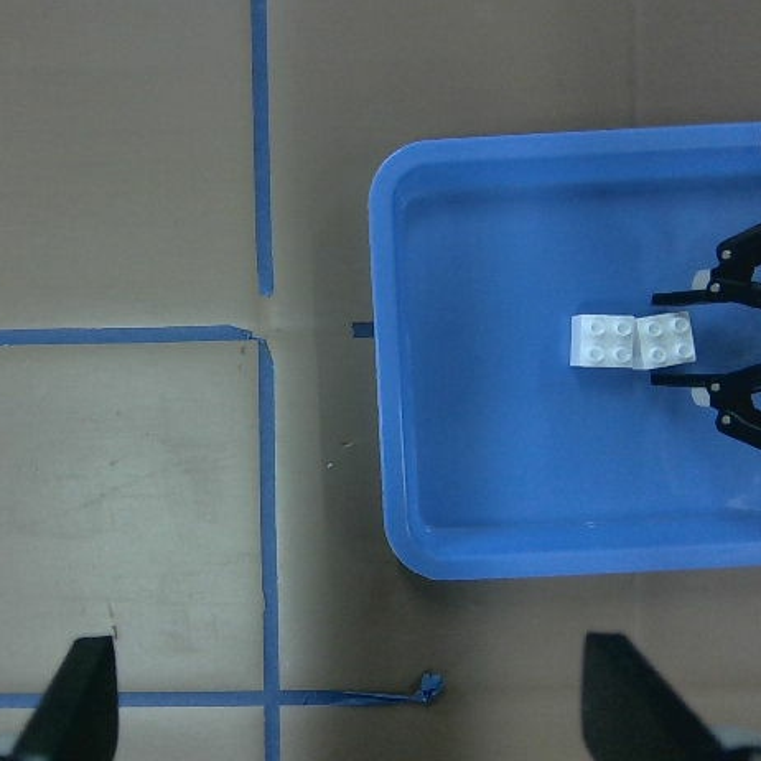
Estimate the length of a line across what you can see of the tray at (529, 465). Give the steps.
True size ≈ 26.7 cm
Opposite edges: (581, 132), (604, 573)
Size in the image = √((604 − 581)² + (573 − 132)²) = 442 px
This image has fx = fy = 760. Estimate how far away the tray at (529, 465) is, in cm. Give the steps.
Depth = focal length × true size ÷ size in the image = 760 × 26.7 ÷ 442 = 45.9 cm
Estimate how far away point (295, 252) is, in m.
0.494
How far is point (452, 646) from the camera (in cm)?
49.6
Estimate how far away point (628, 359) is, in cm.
46.5
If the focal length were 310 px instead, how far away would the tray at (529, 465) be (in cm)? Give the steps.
Depth = focal length × true size ÷ size in the image = 310 × 26.7 ÷ 442 = 18.7 cm
